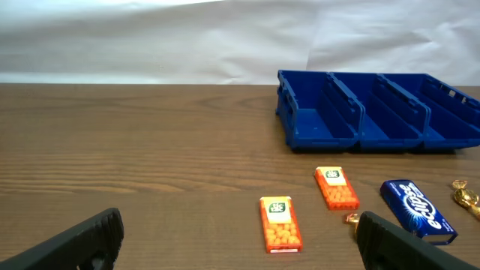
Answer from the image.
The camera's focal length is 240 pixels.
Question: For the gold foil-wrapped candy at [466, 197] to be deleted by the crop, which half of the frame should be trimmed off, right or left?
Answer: right

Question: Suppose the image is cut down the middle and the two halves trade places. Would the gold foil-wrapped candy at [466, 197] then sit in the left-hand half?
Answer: yes

